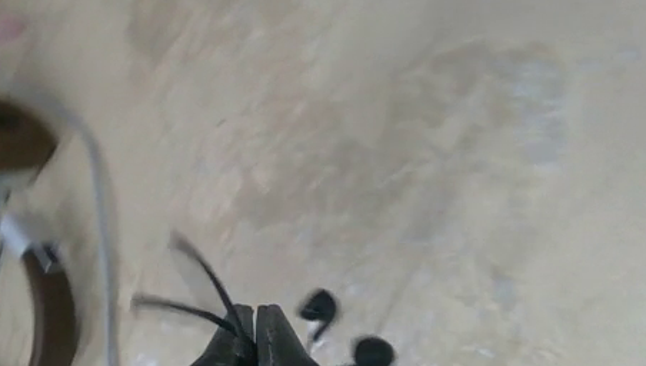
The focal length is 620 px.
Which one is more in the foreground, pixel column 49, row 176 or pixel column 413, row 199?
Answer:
pixel column 413, row 199
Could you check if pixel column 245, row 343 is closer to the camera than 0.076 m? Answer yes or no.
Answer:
no
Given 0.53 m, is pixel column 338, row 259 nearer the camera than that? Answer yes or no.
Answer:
yes
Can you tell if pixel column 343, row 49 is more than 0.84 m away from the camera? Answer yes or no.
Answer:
no
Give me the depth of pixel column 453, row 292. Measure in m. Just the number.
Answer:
0.308
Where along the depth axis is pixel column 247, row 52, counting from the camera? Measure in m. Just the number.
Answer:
0.363
